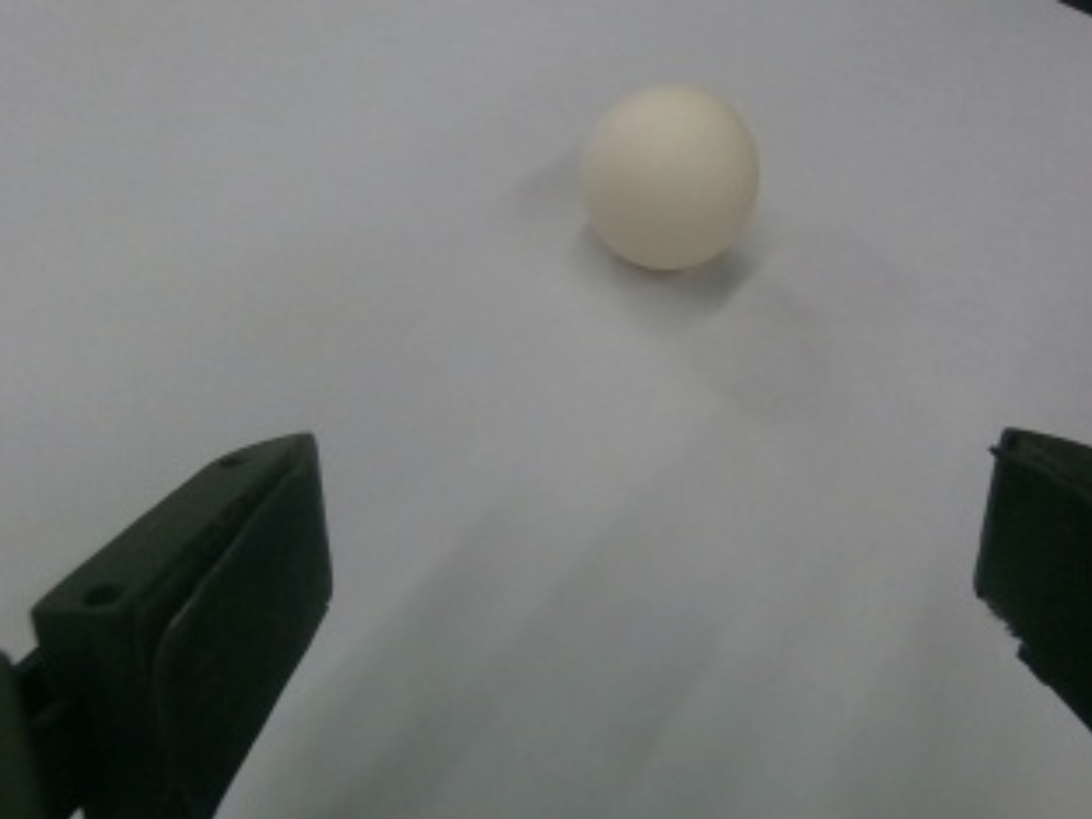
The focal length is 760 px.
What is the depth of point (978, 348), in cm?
18.1
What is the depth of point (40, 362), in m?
0.14
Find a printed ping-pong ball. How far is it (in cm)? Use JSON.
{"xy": [673, 152], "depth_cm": 15.2}
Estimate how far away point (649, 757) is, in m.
0.12
